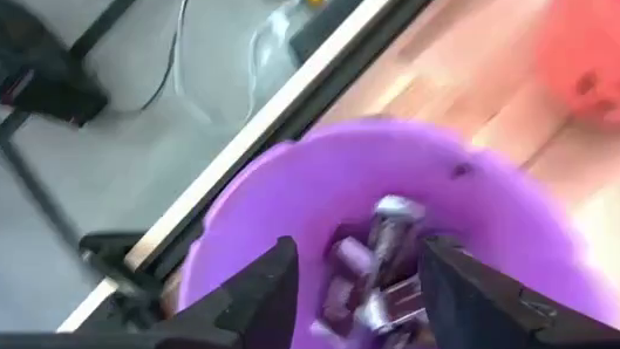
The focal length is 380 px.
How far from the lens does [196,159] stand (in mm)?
1262

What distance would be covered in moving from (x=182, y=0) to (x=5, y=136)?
0.84m

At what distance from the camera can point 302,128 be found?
0.976ft

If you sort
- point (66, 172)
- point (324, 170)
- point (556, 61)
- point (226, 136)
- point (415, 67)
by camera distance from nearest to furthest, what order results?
1. point (324, 170)
2. point (556, 61)
3. point (415, 67)
4. point (226, 136)
5. point (66, 172)

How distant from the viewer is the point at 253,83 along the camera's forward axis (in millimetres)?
1246

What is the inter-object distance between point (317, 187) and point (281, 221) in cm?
2.9

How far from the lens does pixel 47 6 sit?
1.49 metres

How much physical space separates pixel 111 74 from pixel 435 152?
147.6cm

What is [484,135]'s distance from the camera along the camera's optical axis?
27.5cm

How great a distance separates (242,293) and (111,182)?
4.666ft

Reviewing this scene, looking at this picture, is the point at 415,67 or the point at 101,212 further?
the point at 101,212

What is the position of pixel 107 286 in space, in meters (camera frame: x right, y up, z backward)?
(-0.171, -0.095, -0.323)

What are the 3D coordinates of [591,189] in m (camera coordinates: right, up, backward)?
(0.197, -0.010, -0.255)

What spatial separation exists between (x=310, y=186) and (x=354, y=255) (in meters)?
0.08

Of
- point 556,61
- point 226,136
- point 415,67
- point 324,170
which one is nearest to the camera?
point 324,170

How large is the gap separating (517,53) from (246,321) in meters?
0.29

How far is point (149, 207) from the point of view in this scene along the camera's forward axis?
1.28 m

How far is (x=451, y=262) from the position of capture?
85 mm

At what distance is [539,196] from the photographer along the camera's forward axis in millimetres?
140

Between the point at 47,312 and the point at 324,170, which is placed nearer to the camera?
the point at 324,170

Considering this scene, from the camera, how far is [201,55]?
1.31 metres

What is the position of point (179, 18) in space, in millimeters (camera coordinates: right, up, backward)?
(-448, 540, -1344)

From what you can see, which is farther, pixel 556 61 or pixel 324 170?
pixel 556 61
